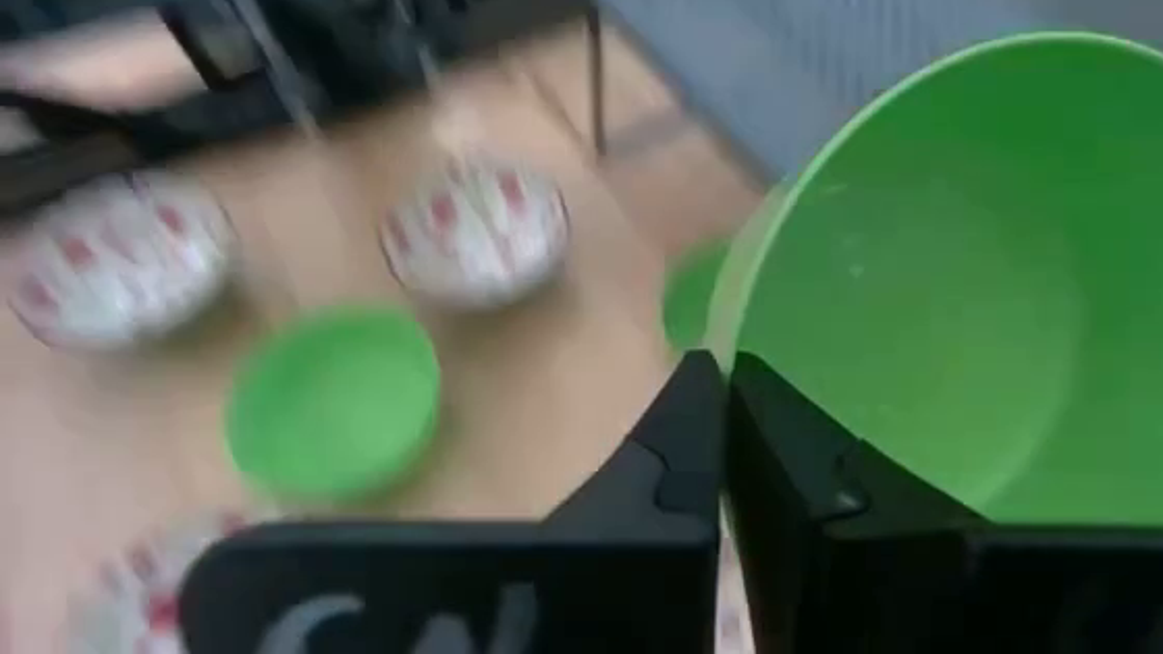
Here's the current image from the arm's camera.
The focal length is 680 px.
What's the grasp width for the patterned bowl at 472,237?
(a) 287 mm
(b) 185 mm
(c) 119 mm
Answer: c
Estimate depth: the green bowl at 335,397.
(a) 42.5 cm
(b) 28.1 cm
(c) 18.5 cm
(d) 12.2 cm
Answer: a
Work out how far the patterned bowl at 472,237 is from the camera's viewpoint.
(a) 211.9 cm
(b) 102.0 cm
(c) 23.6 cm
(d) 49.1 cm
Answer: d
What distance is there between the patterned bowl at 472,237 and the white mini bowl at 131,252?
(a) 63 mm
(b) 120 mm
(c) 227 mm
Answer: c
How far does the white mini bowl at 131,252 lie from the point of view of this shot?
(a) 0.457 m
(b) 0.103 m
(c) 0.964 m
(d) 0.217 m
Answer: a
